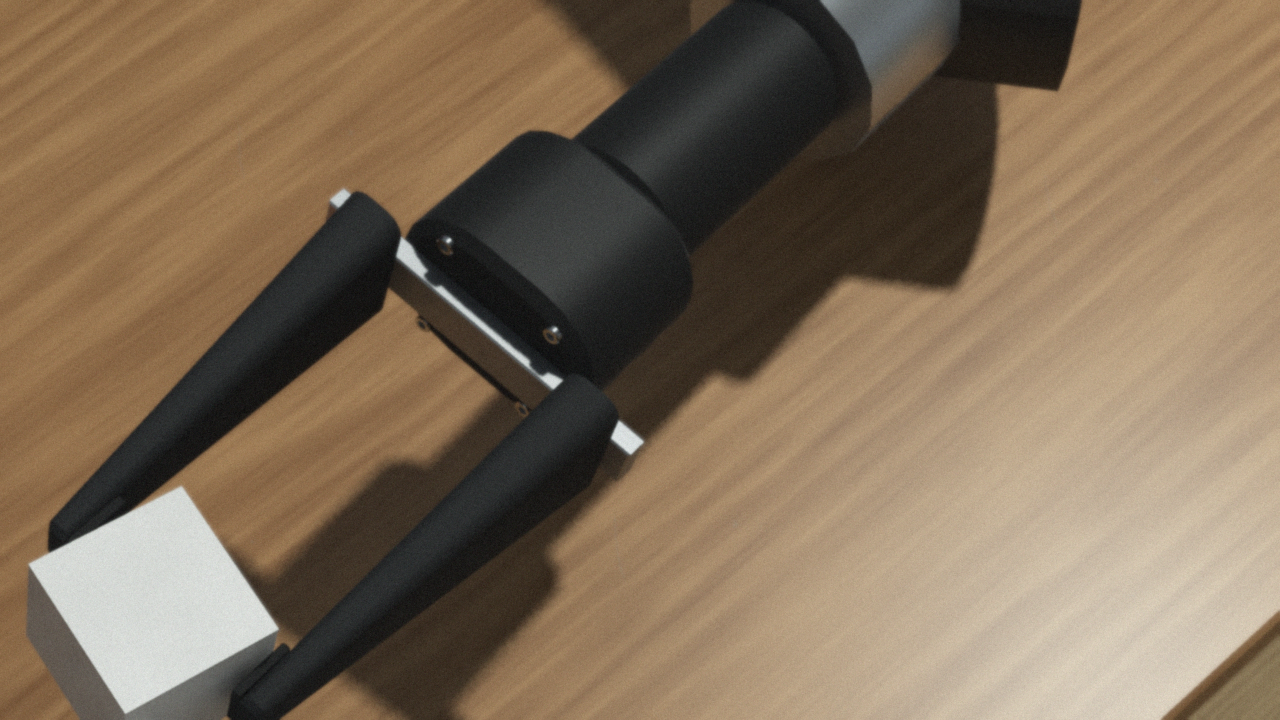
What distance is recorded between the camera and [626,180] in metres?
0.613

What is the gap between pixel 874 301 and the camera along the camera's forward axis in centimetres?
74.7

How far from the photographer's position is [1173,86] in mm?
786

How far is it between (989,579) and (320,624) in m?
0.231

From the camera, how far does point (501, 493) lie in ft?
1.858

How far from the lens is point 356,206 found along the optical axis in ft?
1.943

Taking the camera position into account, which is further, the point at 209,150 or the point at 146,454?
the point at 209,150

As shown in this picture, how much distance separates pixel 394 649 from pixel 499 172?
156mm

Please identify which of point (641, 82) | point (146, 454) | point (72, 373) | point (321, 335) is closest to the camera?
point (146, 454)

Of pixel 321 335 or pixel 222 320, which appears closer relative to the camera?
pixel 321 335

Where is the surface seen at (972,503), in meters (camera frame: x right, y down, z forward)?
(0.096, 0.041, 0.716)

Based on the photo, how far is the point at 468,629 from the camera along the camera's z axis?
0.695 m

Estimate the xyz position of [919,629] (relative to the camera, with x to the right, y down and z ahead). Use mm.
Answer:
(78, 76, 697)

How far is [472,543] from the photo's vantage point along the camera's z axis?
56.5 cm

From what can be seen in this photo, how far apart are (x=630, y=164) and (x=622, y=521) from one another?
135 mm

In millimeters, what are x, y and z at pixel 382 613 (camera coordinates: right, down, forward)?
(-57, 56, 552)

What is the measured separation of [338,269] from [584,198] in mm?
63

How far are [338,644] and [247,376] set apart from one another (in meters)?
0.069

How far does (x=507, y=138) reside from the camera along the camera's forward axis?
2.536ft

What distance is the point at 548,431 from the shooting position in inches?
22.61

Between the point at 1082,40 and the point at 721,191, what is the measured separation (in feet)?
0.695

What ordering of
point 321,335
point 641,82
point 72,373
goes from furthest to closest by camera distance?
1. point 72,373
2. point 641,82
3. point 321,335

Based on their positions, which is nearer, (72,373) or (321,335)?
(321,335)
